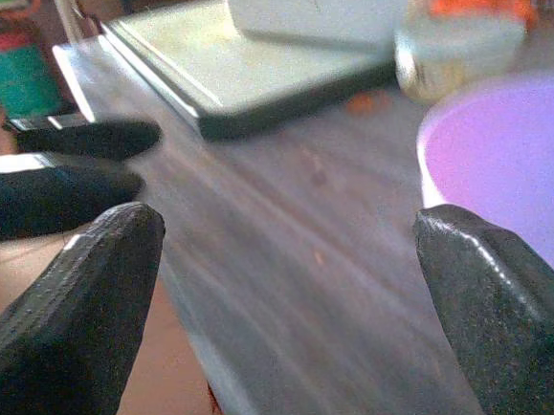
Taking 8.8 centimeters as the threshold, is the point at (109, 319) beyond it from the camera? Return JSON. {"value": false}
